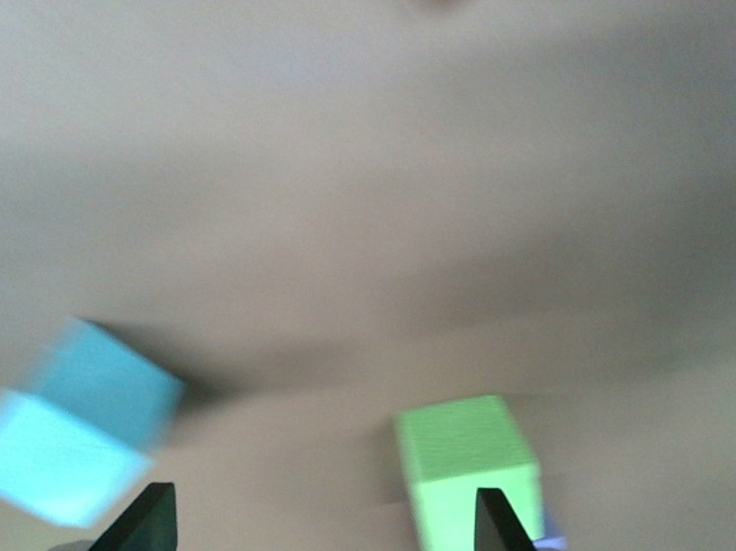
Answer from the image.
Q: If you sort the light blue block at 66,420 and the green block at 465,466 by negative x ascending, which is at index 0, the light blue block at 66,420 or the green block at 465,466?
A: the green block
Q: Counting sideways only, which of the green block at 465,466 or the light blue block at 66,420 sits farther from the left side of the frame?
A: the green block
